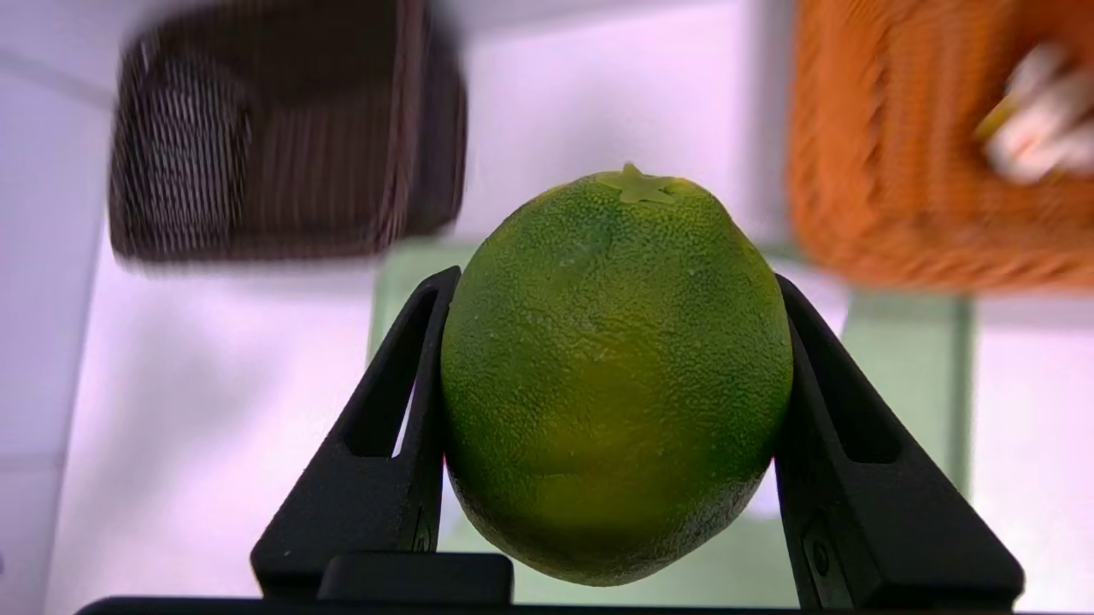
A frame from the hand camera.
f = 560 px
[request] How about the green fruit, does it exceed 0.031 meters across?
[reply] yes
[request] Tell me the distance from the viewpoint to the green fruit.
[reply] about 0.081 meters
